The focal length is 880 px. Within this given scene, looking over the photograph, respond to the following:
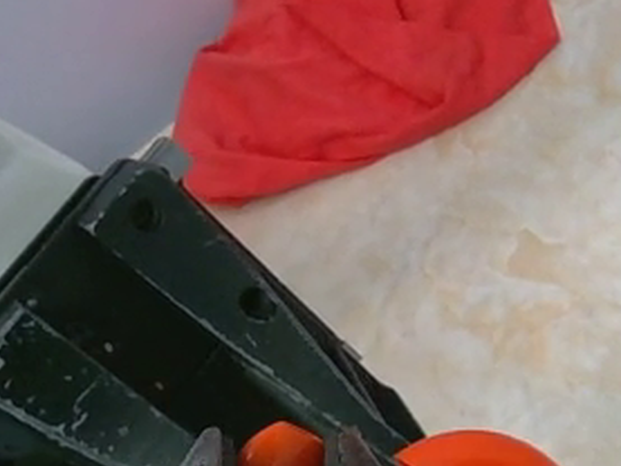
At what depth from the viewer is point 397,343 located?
488mm

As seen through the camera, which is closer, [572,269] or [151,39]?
[572,269]

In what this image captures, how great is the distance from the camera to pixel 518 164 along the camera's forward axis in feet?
1.687

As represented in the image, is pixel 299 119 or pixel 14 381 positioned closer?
pixel 14 381

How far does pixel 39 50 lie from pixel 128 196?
0.557 m

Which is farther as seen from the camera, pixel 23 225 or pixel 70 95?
pixel 70 95

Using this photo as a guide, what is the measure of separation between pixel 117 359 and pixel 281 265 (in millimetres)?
356

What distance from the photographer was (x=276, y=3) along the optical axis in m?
0.628

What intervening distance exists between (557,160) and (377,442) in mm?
346

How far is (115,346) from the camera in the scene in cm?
21.3

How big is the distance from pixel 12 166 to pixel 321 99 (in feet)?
1.280

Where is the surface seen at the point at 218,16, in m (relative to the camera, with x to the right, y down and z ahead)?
(-0.076, -0.177, 0.752)

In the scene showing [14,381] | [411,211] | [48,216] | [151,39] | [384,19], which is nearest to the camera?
[14,381]

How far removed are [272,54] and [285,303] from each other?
429 millimetres

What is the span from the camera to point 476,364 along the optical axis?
1.495ft

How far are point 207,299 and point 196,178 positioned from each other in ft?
1.369

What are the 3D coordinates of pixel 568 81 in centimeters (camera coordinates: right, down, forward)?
(15.2, -8.8, 53.1)

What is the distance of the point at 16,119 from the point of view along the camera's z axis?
738 millimetres

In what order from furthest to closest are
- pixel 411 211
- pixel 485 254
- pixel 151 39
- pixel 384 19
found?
1. pixel 151 39
2. pixel 384 19
3. pixel 411 211
4. pixel 485 254

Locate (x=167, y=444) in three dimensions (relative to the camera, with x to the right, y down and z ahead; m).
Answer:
(-0.033, 0.048, 0.195)

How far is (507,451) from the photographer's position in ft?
0.527

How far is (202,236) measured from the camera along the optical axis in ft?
0.671

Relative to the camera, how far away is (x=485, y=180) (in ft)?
1.708
